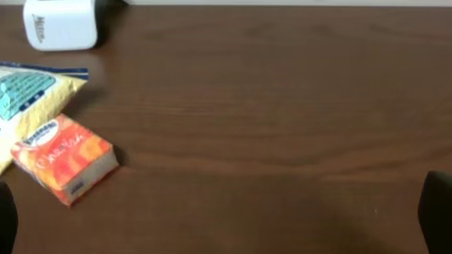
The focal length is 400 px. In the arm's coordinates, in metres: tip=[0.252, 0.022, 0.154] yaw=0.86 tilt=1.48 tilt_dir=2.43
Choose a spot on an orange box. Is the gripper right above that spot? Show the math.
Orange box: at (65, 156)
Spot straight below the gripper: below the image
Gap right in the image ≈ -0.117 m
Gap up in the image ≈ 0.164 m
Image right, in the arm's axes = (cos(yaw), sin(yaw)) = (cos(0.86), sin(0.86)) = (0.652, 0.758)
Image up, in the arm's axes = (-sin(yaw), cos(yaw)) = (-0.758, 0.652)
Move = gap right · image right + gap up · image up = -0.117 · (0.652, 0.758) + 0.164 · (-0.758, 0.652) = (-0.201, 0.018) m
Goal = tip + move = (0.252, 0.022) + (-0.201, 0.018) = (0.051, 0.040) m
Length of the move = √((-0.201)² + 0.018²) = 0.202 m
Lined up (within 0.02 m)? 0.202 ≥ 0.02, so no
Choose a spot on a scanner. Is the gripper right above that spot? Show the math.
Scanner: at (62, 1)
Spot straight below the gripper: below the image
Gap right in the image ≈ -0.187 m
Gap up in the image ≈ 0.396 m
Image right, in the arm's axes = (cos(yaw), sin(yaw)) = (cos(0.86), sin(0.86)) = (0.652, 0.758)
Image up, in the arm's axes = (-sin(yaw), cos(yaw)) = (-0.758, 0.652)
Move = gap right · image right + gap up · image up = -0.187 · (0.652, 0.758) + 0.396 · (-0.758, 0.652) = (-0.422, 0.116) m
Goal = tip + move = (0.252, 0.022) + (-0.422, 0.116) = (-0.170, 0.138) m
Length of the move = √((-0.422)² + 0.116²) = 0.438 m
Lined up (within 0.02 m)? 0.438 ≥ 0.02, so no
